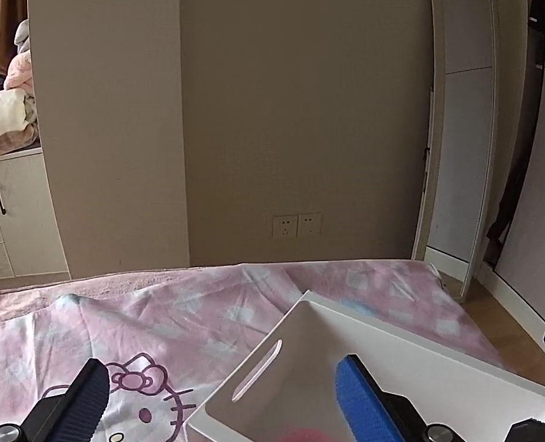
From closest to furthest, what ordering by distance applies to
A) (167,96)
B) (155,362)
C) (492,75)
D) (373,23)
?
1. (155,362)
2. (167,96)
3. (373,23)
4. (492,75)

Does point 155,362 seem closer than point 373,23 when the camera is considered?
Yes

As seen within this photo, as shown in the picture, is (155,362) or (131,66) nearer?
(155,362)

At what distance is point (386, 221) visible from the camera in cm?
133.7

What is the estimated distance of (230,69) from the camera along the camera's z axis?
36.97 inches

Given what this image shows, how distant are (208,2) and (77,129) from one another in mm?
484

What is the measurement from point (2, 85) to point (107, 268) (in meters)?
0.85

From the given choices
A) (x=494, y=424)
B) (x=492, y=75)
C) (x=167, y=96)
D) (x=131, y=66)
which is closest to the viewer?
(x=494, y=424)

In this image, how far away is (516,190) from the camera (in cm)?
137.2

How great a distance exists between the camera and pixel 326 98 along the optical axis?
106.7 centimetres

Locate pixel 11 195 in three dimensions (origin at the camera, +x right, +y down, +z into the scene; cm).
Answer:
(-95.4, -12.9, 108.8)

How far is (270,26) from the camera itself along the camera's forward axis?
3.012 feet

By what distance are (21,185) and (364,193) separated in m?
1.24

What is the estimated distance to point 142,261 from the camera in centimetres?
101.6

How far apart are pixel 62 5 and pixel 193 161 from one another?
580 millimetres

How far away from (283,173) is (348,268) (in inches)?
25.02

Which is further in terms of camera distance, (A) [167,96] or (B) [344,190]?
(B) [344,190]

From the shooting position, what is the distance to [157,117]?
33.67 inches

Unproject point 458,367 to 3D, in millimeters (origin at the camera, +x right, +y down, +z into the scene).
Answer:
(171, 123, 275)

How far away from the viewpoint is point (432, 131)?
1146mm

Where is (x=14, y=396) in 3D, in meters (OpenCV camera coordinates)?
(-0.278, 0.187, 0.285)

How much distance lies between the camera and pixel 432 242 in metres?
1.66

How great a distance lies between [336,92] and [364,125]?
0.15 meters
